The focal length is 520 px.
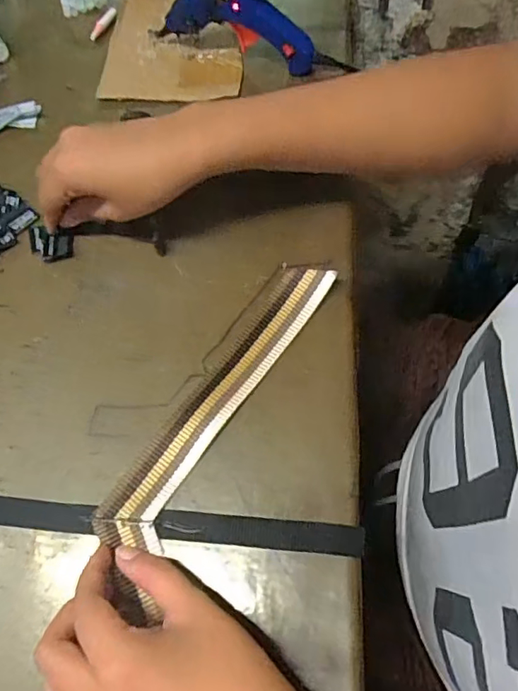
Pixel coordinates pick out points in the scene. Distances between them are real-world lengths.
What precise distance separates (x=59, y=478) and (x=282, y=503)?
5.39 inches

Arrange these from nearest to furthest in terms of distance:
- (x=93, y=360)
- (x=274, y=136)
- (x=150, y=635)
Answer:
(x=150, y=635), (x=274, y=136), (x=93, y=360)

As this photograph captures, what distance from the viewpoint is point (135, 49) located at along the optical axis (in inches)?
18.86

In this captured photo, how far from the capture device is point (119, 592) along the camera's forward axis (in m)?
0.292

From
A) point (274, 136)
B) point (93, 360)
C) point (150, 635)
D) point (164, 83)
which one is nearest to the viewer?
point (150, 635)

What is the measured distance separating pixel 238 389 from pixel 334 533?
0.337ft

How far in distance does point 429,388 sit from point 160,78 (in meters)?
0.368

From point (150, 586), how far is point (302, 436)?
0.120 metres

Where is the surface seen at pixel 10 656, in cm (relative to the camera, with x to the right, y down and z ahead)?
(-13.3, 16.6, 28.9)

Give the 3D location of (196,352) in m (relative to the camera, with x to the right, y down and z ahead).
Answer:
(-0.042, 0.004, 0.354)

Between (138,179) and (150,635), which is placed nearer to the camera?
(150,635)

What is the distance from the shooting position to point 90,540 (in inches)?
11.99

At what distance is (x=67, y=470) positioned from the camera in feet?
1.067

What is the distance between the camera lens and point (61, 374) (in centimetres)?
35.1

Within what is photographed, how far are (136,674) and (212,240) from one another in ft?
0.904

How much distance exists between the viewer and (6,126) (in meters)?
0.451

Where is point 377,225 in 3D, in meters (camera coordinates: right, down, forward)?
(0.183, -0.187, 0.799)

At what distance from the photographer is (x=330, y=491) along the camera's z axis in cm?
31.3

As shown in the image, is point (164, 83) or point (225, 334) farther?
point (164, 83)

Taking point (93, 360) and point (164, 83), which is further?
point (164, 83)

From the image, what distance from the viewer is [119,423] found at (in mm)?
336

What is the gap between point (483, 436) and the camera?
239 millimetres

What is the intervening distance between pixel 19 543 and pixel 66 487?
0.038 metres
